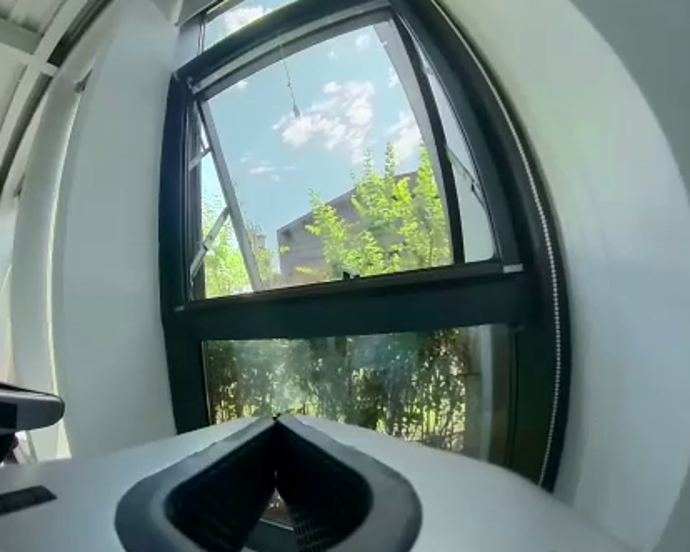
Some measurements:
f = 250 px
viewer distance to pixel (219, 414) (mm)	598
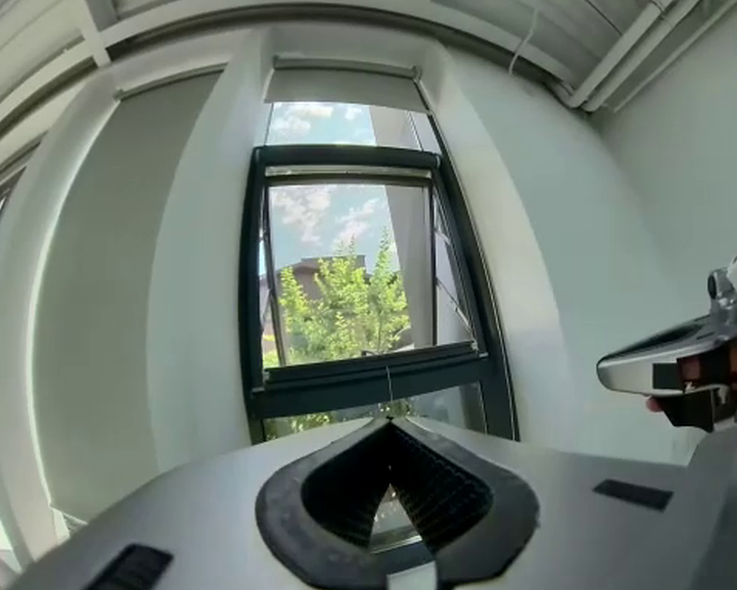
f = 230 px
viewer distance to pixel (496, 379) (mm)	658
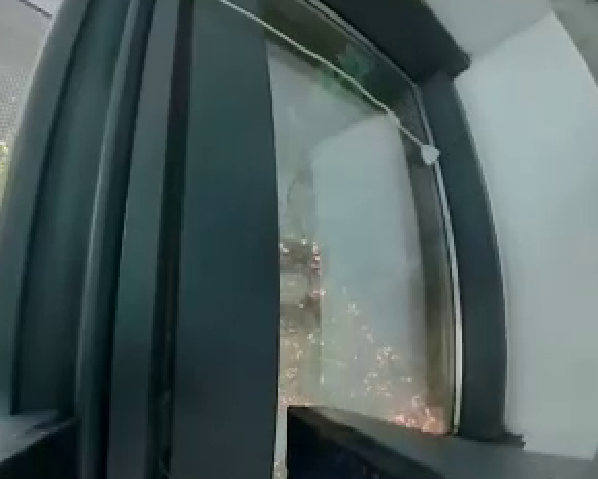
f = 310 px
viewer distance to the bar at (172, 248) (mm)	123
